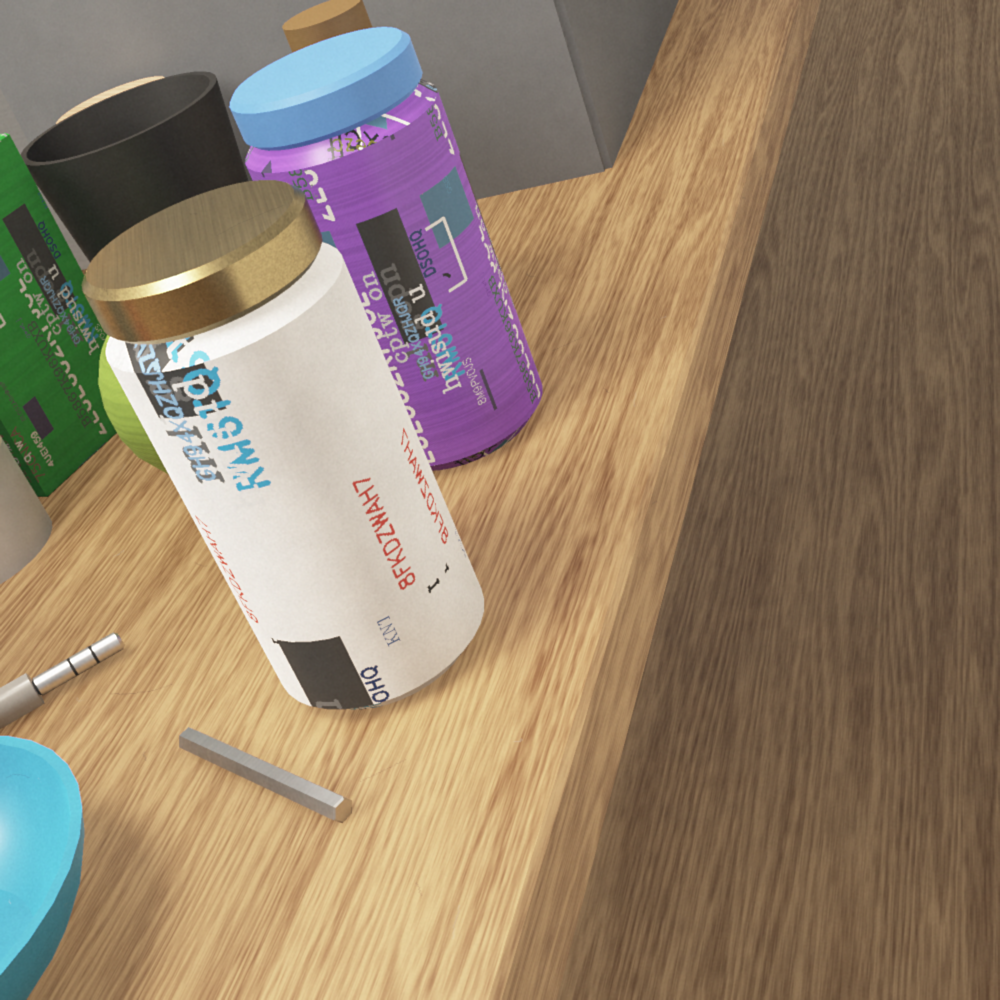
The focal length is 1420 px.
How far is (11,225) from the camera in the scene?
0.55m

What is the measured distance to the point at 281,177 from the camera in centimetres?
42.9

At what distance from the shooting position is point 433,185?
0.44 m

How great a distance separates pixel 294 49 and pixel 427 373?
13.3cm

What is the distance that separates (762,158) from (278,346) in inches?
15.02

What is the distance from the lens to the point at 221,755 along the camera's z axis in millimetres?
388

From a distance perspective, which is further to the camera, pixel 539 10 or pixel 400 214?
pixel 539 10

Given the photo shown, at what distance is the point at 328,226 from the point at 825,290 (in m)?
1.75

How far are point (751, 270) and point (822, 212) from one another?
190mm

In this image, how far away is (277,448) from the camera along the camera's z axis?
0.34 meters

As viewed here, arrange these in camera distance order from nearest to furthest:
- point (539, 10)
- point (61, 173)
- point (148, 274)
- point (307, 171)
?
point (148, 274), point (307, 171), point (61, 173), point (539, 10)

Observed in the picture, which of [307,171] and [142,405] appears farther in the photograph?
[307,171]

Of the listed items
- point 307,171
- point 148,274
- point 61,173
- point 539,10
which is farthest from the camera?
point 539,10

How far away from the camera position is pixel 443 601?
383 mm

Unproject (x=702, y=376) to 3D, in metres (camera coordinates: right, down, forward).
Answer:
(0.073, -0.044, 0.510)

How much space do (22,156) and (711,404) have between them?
298 mm

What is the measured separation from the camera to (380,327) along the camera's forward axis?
452mm

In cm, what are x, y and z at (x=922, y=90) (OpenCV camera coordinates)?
(76.6, -74.3, 257.5)

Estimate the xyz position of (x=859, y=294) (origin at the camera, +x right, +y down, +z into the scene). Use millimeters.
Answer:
(517, -295, 2041)

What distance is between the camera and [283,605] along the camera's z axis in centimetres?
36.8

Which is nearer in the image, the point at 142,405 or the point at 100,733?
the point at 142,405

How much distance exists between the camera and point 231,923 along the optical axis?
1.125 ft

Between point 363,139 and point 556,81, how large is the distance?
248 millimetres
